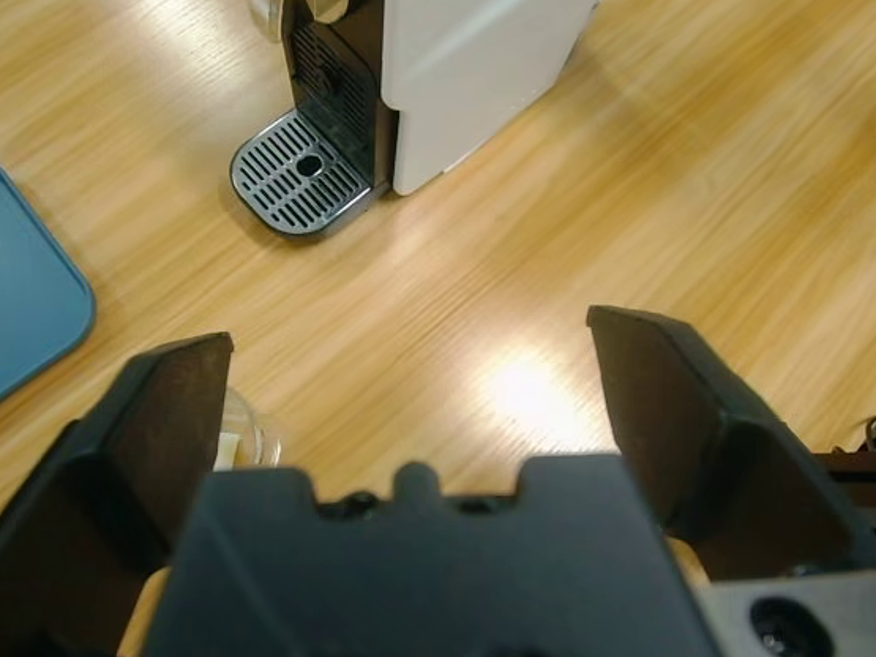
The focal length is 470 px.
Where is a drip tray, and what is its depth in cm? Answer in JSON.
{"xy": [291, 172], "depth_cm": 32.8}
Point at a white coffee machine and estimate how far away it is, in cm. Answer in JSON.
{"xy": [417, 54], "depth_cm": 22.8}
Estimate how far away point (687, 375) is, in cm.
8.2
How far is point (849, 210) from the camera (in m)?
0.399
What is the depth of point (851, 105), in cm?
42.4
